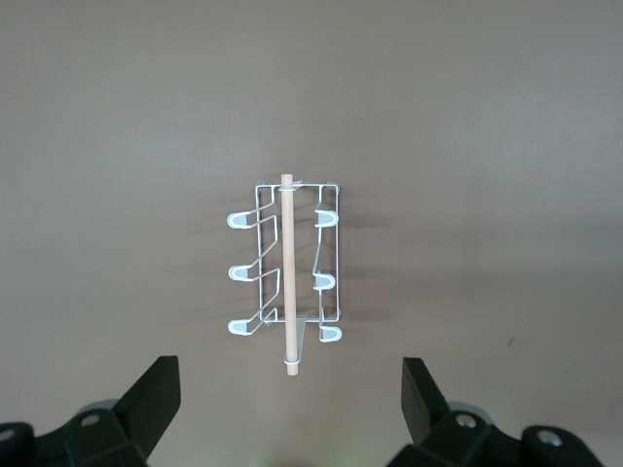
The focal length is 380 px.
(1) What's the length of the vector from the spot at (73, 275) to the spot at (30, 438)?
A: 100.0 cm
B: 64.6 cm
Solution: B
(2) Tell me the distance between the spot at (531, 414) and the spot at (353, 125).
A: 58.9 cm
B: 367.5 cm
C: 199.6 cm
D: 108.4 cm
Solution: A
(3) So how far away from us is the spot at (153, 424) in this picture?
A: 12.8 cm
B: 21.0 cm
Solution: A
(4) Please tell me the depth of the spot at (531, 414) as seen from the camera.
A: 297.6 cm
B: 108.9 cm
C: 180.1 cm
D: 65.9 cm
Solution: D
(5) Depth reading at the spot at (73, 275)?
A: 288.5 cm
B: 136.6 cm
C: 64.7 cm
Solution: C
